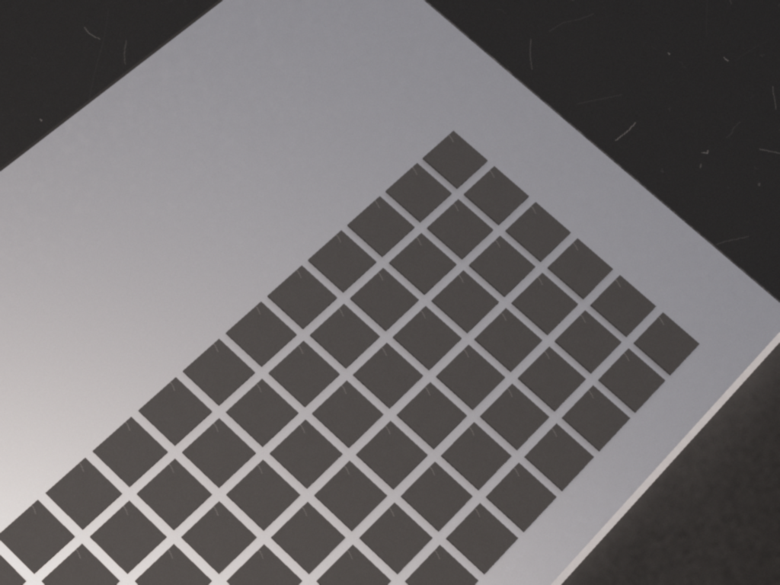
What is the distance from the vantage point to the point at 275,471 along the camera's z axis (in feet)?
1.68

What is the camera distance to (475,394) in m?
0.53

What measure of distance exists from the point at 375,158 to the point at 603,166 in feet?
0.26

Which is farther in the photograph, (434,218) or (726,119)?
(726,119)

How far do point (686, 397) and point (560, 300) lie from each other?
5.2 cm

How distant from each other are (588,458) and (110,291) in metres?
0.16

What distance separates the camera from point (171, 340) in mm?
526

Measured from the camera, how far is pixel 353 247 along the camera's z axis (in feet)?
1.80

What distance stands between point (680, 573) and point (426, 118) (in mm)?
204

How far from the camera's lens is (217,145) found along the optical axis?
1.834ft

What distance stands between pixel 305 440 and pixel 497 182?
11.7 centimetres

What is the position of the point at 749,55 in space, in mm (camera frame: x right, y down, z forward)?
(135, -89, 626)

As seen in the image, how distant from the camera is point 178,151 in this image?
0.56m

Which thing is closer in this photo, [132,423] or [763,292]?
[132,423]

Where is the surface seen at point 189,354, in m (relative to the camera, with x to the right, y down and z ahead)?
(-0.063, 0.020, 0.525)

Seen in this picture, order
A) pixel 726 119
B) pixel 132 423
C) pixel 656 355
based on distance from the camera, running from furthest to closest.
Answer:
pixel 726 119 → pixel 656 355 → pixel 132 423

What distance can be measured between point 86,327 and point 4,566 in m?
0.08

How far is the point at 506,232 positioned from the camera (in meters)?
0.56

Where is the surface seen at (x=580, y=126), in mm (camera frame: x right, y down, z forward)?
(69, -60, 600)

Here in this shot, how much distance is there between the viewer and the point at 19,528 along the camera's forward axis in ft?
1.61

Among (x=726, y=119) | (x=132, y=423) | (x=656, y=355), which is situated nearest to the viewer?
(x=132, y=423)

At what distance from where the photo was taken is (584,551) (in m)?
0.51

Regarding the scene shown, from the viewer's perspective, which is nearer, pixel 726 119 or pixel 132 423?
pixel 132 423
